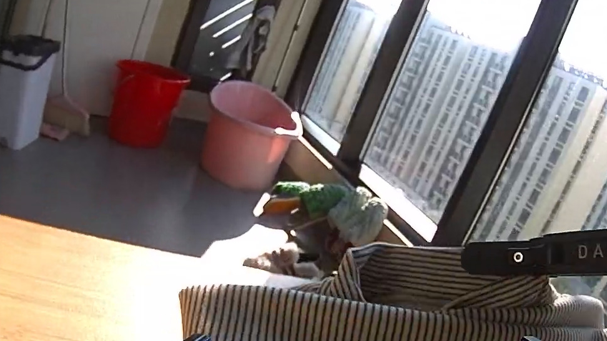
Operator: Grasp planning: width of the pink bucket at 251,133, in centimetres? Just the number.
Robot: 35.5
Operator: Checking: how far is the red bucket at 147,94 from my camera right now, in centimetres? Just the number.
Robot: 177.1
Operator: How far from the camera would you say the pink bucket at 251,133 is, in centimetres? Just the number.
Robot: 181.2
